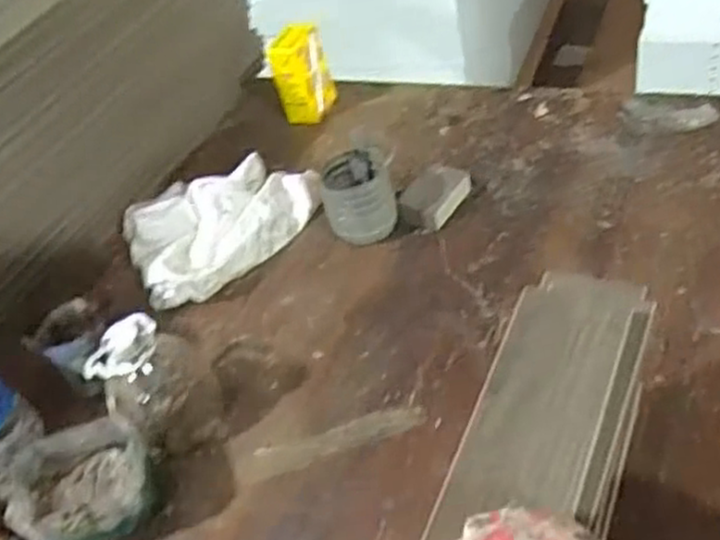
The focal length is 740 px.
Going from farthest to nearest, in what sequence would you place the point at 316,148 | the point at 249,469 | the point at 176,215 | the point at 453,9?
1. the point at 453,9
2. the point at 316,148
3. the point at 176,215
4. the point at 249,469

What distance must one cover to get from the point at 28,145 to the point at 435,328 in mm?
444

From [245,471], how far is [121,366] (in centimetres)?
13.1

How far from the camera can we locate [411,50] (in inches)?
63.12

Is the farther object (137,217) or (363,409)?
(137,217)

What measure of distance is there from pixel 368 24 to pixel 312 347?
1.09m

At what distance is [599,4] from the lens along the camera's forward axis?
2.35 m

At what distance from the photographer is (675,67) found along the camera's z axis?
4.434 feet

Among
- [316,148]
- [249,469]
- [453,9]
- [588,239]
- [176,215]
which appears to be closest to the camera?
[249,469]

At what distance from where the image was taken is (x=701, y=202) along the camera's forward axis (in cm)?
69.5

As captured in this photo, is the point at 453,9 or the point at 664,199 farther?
the point at 453,9

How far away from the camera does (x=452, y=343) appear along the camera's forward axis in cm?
64.3

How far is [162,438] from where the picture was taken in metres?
0.61

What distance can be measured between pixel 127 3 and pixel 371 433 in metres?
0.53

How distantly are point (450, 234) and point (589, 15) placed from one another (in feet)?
6.15

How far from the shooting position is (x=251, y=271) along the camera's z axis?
0.76 metres

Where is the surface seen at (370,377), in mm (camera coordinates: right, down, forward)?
(9, 93, 646)

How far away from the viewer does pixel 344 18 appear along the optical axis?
1.61 m

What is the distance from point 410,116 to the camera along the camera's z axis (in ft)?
2.98

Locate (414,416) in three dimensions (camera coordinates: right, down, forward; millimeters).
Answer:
(44, 119, 604)

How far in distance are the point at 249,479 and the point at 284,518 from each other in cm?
4.8

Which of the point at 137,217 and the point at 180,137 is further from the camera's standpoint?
the point at 180,137

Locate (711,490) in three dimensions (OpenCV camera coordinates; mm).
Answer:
(243, 153, 515)
